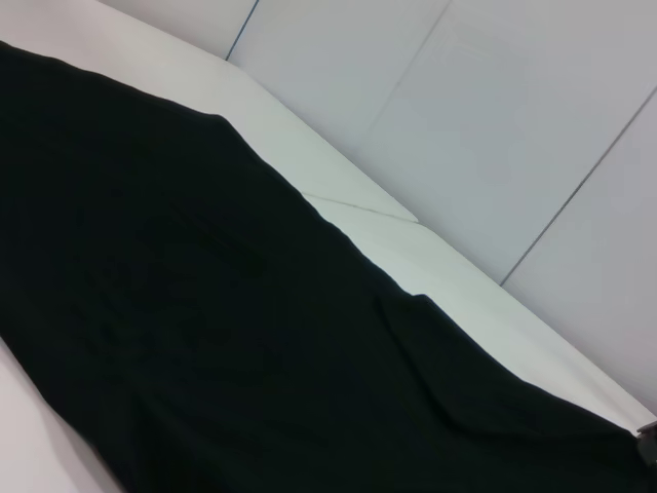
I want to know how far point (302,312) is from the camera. The camera sees point (302,312) at a depth of 19 in.
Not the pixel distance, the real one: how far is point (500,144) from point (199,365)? The actual distance between point (500,144) and point (199,365) is close to 32 in.
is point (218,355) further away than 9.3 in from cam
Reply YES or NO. YES.
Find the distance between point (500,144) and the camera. From where the picture was taken, point (500,144) is about 41 in away.
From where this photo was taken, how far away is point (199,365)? Point (199,365) lies at roughly 15 in from the camera.
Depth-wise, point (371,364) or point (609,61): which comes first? For point (371,364) versus point (609,61), closer to the camera is point (371,364).
